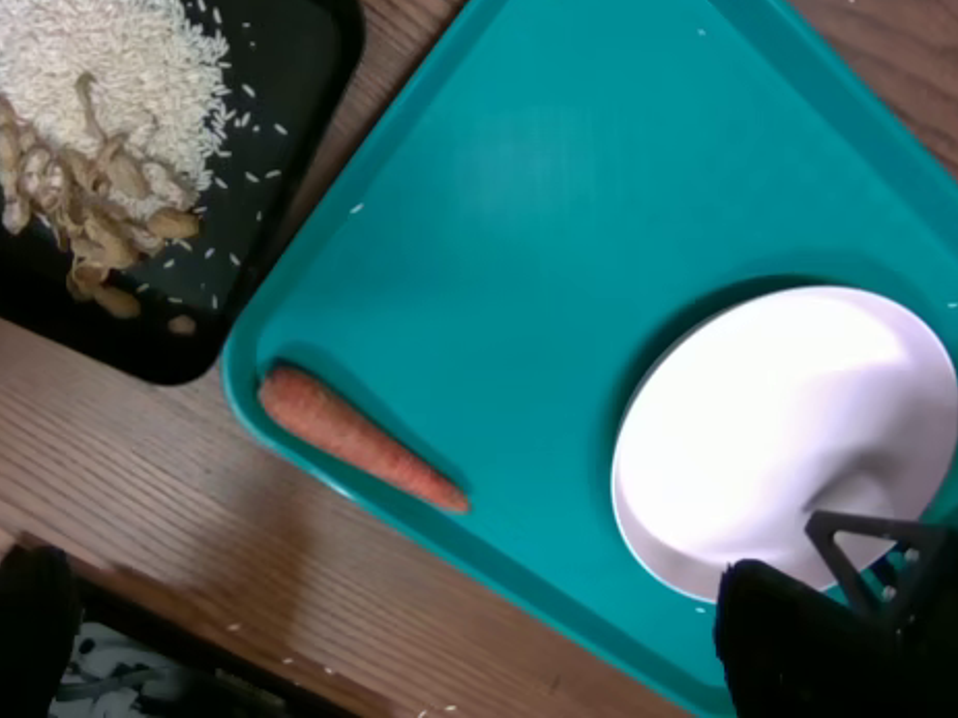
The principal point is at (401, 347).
Q: Find x, y, z, in inches, such that the carrot is at the fingertip point plus (x, y, z) along the camera axes x right, y down, z forward.
A: [-1.7, -0.2, 8.9]
